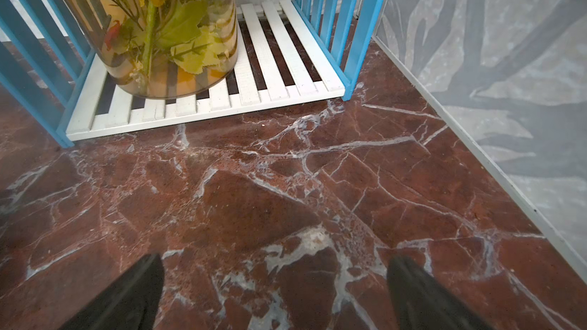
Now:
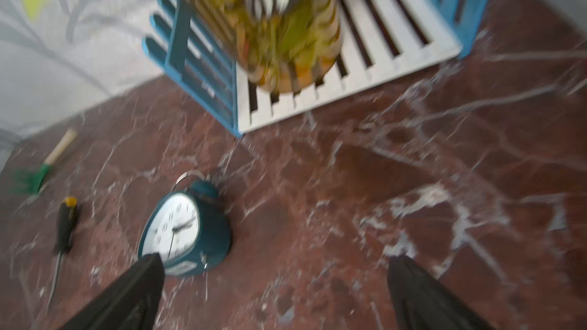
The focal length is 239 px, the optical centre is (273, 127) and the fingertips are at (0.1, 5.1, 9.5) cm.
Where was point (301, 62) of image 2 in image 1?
[185, 66]
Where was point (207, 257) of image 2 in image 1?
out of view
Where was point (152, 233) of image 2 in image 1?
out of view
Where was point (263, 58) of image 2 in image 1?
[135, 50]
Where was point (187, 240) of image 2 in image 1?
out of view
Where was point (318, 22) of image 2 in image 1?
[213, 27]
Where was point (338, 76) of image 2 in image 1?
[226, 92]
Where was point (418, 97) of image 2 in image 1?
[306, 129]
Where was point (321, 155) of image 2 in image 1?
[186, 184]
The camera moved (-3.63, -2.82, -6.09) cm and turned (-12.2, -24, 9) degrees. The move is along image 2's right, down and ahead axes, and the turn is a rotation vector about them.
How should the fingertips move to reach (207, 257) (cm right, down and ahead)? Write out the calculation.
Match in image 1: out of view, so can't triangulate
Depth by eye ≈ 25.2 cm
Right of the camera ≈ -6.9 cm
Down from the camera ≈ 12.8 cm
From the fingertips = (right, down, depth) − fingertips = (-6.9, 12.8, 25.2) − (0.1, 5.1, 9.5) = (-7.0, 7.7, 15.7) cm
Is that point where the fingertips would close? no
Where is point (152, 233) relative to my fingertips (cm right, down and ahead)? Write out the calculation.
Match in image 1: out of view, so can't triangulate
Depth by eye ≈ 27.0 cm
Right of the camera ≈ -13.6 cm
Down from the camera ≈ 11.2 cm
From the fingertips = (right, down, depth) − fingertips = (-13.6, 11.2, 27.0) − (0.1, 5.1, 9.5) = (-13.7, 6.1, 17.5) cm
Is that point where the fingertips would close? no
